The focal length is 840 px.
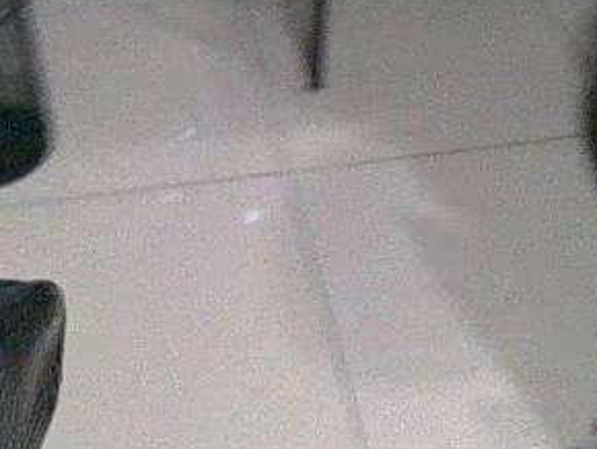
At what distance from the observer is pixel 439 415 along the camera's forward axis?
92.1cm

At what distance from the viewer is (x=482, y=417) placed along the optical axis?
0.92 m

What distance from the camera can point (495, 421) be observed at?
3.000 ft

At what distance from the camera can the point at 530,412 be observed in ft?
3.03

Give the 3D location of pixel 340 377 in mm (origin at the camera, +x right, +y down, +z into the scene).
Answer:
(47, 174, 955)

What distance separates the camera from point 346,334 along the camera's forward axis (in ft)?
3.28

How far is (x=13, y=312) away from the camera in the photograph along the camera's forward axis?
8.7 centimetres

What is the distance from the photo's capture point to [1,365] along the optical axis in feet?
0.26

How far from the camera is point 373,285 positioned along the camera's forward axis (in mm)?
1056

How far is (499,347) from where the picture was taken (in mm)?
984
